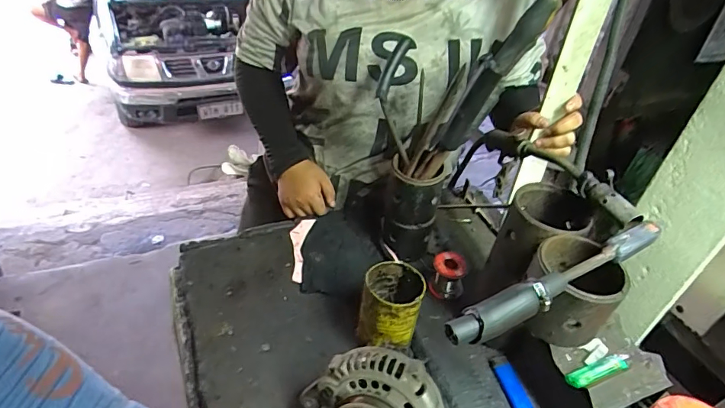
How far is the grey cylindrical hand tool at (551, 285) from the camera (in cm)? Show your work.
Edges: (449, 339), (659, 234)
Physical size across the view ≈ 21.9 cm
Apparent size = √((659 - 449)² + (339 - 234)²) = 235 px
Focal length ≈ 460 px
Distance from the camera = focal length · physical size / apparent size = 460 · 21.9 / 235 = 42.9 cm
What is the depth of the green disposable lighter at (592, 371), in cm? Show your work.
Edges: (567, 383), (628, 356)
Physical size across the view ≈ 7.7 cm
Apparent size = √((628 - 567)² + (383 - 356)²) = 67 px
Distance from the camera = focal length · physical size / apparent size = 460 · 7.7 / 67 = 52.9 cm
